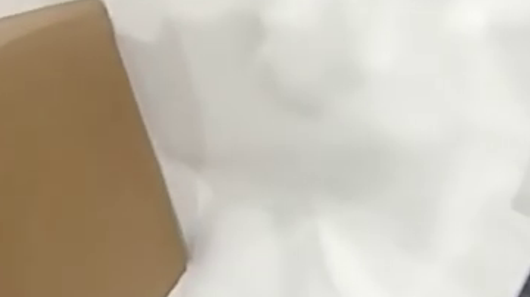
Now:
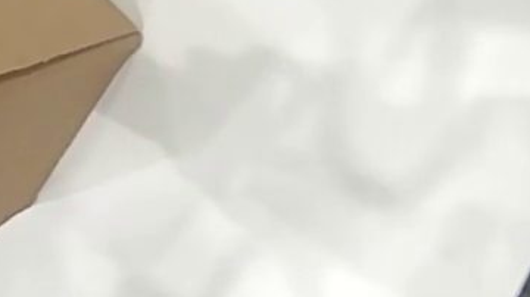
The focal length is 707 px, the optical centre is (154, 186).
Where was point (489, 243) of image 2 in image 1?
out of view
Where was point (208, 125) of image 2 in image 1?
out of view
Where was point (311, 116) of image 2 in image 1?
out of view
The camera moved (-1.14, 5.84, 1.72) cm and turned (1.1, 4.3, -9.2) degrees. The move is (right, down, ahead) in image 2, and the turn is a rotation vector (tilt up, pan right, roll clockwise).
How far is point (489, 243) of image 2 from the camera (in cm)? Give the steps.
In image 1: out of view, so can't triangulate
Depth by eye ≈ 15.9 cm
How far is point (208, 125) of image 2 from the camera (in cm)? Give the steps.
In image 1: out of view, so can't triangulate
Depth by eye ≈ 18.1 cm
